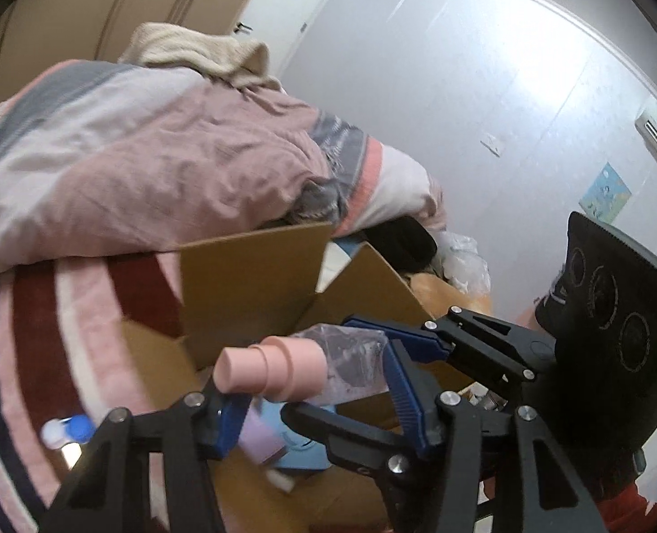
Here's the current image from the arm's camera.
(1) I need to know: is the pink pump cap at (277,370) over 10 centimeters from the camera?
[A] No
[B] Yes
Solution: A
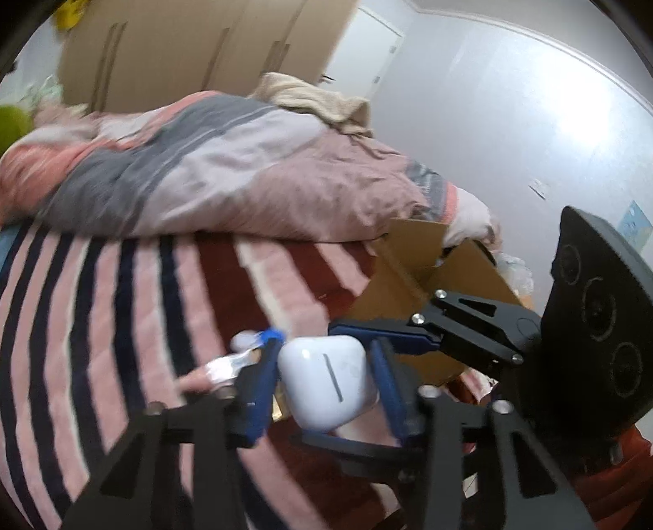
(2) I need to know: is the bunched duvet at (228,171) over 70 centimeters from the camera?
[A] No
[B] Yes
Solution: A
